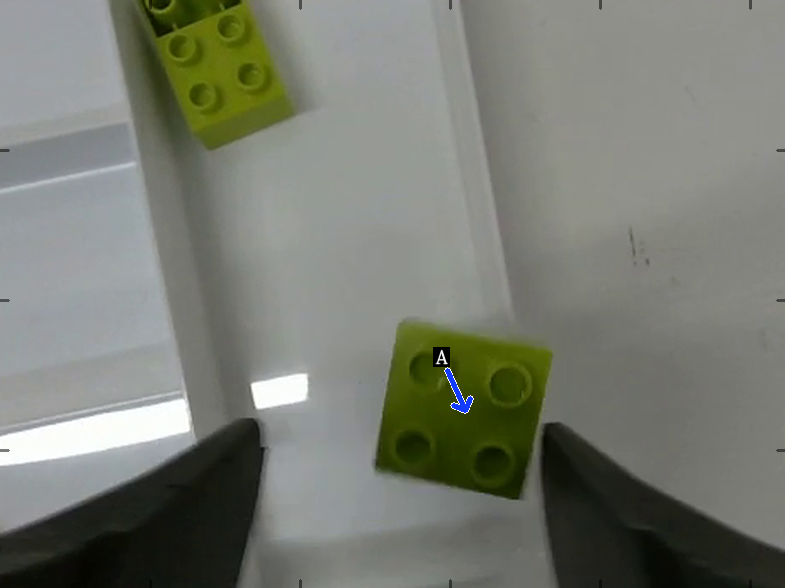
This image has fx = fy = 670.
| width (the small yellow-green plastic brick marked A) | 0.031 m |
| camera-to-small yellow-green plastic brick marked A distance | 0.132 m |
